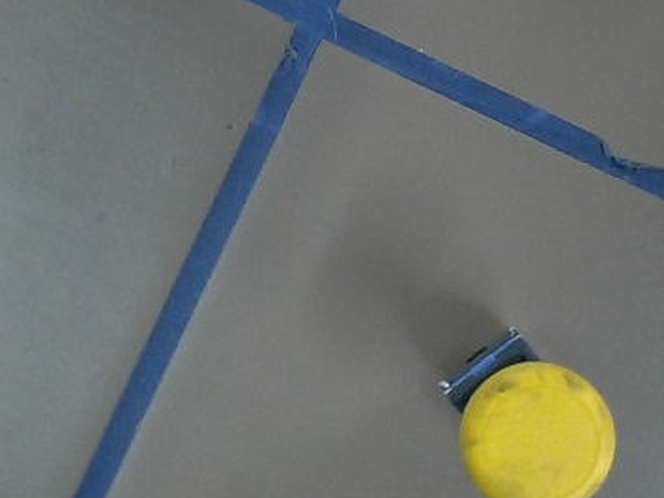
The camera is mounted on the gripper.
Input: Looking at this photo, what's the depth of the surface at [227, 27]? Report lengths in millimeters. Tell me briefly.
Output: Depth: 294 mm.
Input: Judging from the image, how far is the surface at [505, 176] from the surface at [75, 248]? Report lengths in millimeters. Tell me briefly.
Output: About 146 mm, straight-line.
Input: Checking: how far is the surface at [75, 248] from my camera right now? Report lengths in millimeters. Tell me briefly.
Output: 299 mm from the camera.
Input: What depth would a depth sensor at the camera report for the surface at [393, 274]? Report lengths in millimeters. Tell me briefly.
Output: I'd estimate 288 mm.
